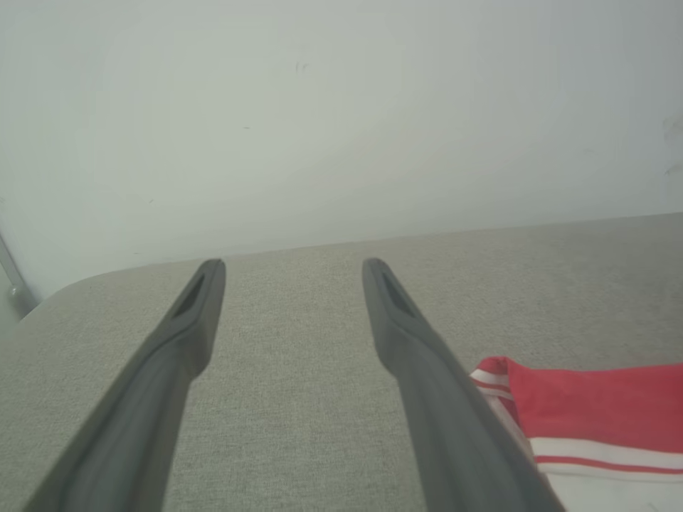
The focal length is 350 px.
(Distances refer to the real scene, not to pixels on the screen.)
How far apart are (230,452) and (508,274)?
33.8cm

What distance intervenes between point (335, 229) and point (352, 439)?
1.662 feet

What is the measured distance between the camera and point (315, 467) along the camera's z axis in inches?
8.85

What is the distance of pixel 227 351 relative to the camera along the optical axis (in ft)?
1.030

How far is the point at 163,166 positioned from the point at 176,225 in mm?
121

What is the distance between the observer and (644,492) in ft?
0.668

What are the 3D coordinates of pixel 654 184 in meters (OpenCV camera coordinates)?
(0.653, -0.150, 0.758)

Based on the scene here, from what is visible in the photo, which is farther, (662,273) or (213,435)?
(662,273)

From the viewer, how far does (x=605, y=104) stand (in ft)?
2.193

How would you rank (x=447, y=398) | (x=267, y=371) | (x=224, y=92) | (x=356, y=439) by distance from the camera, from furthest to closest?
(x=224, y=92)
(x=267, y=371)
(x=356, y=439)
(x=447, y=398)

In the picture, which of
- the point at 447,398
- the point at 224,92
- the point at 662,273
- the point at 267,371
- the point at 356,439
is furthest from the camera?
the point at 224,92

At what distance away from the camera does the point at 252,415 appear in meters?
0.256

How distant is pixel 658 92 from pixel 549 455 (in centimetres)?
78.0

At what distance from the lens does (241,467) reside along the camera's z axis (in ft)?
0.735

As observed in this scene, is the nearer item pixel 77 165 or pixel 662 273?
pixel 662 273

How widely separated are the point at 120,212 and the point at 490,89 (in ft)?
2.420

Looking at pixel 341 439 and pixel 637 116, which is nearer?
pixel 341 439

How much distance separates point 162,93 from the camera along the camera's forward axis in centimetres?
56.4

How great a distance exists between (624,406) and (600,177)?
646mm

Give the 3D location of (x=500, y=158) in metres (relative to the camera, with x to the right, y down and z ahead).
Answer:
(0.304, -0.188, 0.691)

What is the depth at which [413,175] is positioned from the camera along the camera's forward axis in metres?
0.684

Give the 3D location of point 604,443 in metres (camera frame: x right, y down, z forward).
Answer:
(0.162, 0.115, 0.226)

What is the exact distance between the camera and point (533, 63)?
2.035 feet
